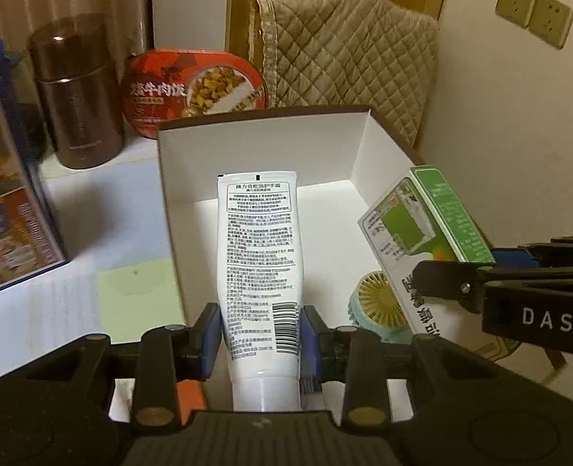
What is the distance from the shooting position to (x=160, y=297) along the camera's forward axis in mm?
333

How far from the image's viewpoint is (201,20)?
0.627m

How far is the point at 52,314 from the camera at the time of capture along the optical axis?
29.7 centimetres

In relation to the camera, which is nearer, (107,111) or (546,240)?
(107,111)

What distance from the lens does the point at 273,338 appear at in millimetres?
146

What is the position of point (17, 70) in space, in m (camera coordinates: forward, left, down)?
(0.336, 0.343, -0.209)

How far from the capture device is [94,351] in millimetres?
79

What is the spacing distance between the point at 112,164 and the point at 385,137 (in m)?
0.353

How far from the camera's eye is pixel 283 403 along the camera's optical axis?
0.136 m

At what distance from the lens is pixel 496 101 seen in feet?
2.107

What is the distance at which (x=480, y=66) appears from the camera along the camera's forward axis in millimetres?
645

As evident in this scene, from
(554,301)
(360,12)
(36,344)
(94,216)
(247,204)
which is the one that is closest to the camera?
(554,301)

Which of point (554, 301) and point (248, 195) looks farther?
point (248, 195)

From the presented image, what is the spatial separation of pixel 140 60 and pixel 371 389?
49.6 cm

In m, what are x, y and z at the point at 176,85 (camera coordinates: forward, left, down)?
(0.448, 0.147, -0.200)

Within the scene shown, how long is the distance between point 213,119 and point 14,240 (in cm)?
23.3

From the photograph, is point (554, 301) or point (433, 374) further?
point (554, 301)

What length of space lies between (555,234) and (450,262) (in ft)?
2.159

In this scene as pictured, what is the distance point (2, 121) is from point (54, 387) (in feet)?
0.795

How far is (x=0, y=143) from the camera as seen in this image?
0.683ft

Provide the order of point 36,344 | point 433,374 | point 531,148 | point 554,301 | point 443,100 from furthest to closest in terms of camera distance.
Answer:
point 443,100 > point 531,148 > point 36,344 > point 554,301 > point 433,374

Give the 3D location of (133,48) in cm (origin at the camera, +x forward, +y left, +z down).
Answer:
(117.3, 57.8, -70.7)

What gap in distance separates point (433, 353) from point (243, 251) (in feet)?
0.330
